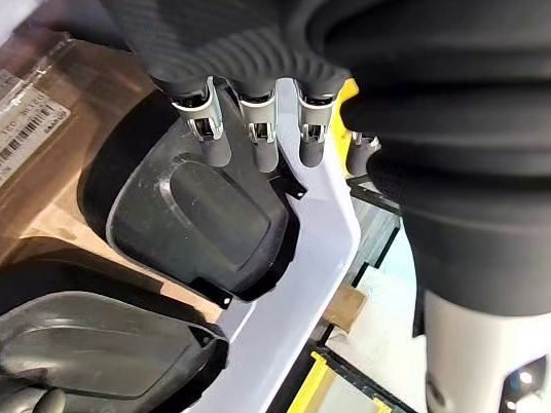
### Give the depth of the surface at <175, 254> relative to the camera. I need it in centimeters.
Looks like 30.7 cm.

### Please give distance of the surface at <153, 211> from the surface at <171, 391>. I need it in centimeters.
Roughly 22.6 cm in a straight line.

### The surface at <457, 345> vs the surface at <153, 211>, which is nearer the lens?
That would be the surface at <457, 345>.

